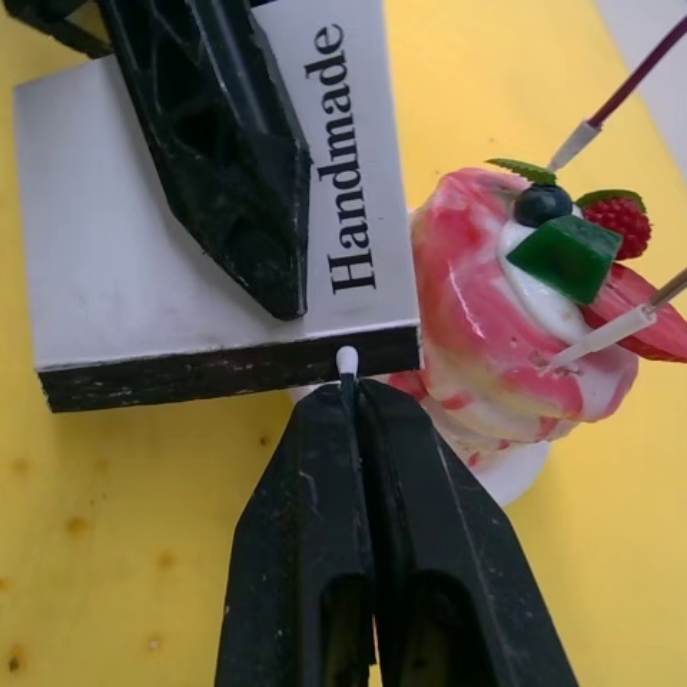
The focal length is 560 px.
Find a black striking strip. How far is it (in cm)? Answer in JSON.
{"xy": [295, 364], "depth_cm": 11.4}
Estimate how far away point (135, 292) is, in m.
0.119
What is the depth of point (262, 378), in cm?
11.7
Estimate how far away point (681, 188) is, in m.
0.383
